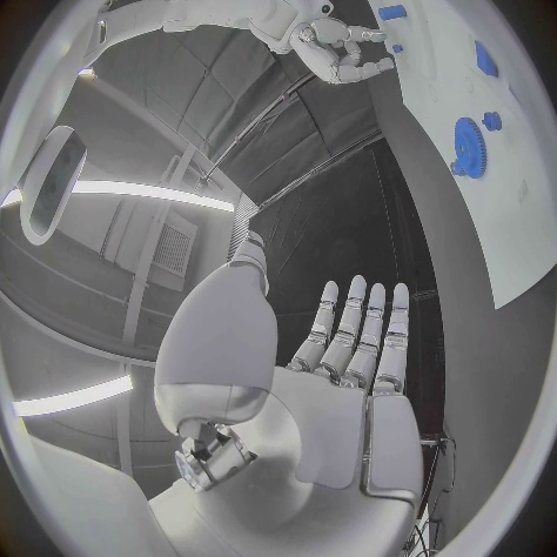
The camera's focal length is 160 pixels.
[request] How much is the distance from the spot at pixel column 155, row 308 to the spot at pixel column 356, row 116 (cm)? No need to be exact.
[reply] About 282 cm.
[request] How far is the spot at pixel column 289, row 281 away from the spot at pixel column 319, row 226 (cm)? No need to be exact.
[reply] The distance is about 36 cm.
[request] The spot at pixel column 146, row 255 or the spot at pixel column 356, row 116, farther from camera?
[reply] It would be the spot at pixel column 146, row 255.
